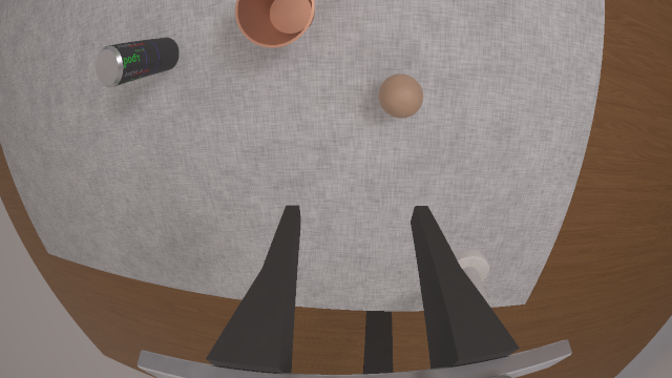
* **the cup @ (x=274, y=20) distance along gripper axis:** 0.324 metres
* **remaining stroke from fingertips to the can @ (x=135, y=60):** 0.236 metres
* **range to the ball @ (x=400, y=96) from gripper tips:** 0.250 metres
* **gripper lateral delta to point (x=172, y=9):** Left by 0.253 metres
